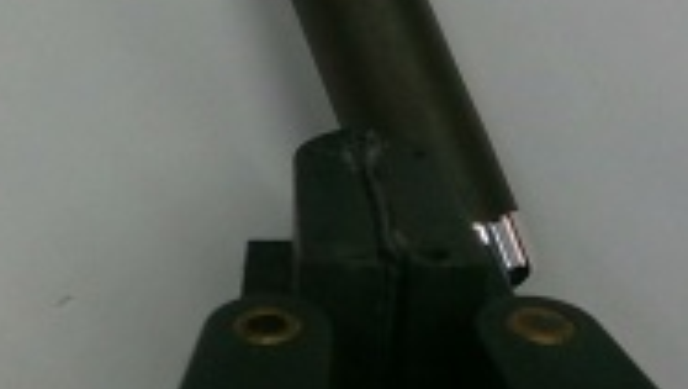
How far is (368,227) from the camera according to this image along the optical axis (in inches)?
3.04

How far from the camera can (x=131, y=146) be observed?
120 millimetres

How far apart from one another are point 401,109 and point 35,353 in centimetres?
6.3

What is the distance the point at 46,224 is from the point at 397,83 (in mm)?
58

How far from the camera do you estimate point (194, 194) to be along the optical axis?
0.12m

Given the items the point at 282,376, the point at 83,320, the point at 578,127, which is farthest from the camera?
the point at 578,127

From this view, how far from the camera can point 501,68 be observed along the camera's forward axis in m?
0.13

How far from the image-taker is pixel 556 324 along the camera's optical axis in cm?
7.2

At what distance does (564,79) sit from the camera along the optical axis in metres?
0.14

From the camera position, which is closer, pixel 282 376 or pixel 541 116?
pixel 282 376

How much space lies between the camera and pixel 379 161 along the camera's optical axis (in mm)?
88

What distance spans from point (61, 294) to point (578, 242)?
8.0 centimetres

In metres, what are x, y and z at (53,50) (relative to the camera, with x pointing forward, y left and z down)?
(0.120, 0.045, -0.022)

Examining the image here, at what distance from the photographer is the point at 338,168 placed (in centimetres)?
8.7

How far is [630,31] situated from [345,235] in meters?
0.09

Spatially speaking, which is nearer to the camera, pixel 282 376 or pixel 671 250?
pixel 282 376

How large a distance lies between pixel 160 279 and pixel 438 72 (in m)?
0.05

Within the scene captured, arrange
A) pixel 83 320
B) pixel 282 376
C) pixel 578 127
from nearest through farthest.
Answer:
pixel 282 376, pixel 83 320, pixel 578 127

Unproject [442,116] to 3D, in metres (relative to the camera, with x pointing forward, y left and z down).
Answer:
(0.091, -0.011, -0.009)

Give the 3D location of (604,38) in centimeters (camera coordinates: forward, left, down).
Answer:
(13.9, -4.4, -2.7)

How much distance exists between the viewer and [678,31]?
142 millimetres

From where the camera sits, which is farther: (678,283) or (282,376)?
(678,283)
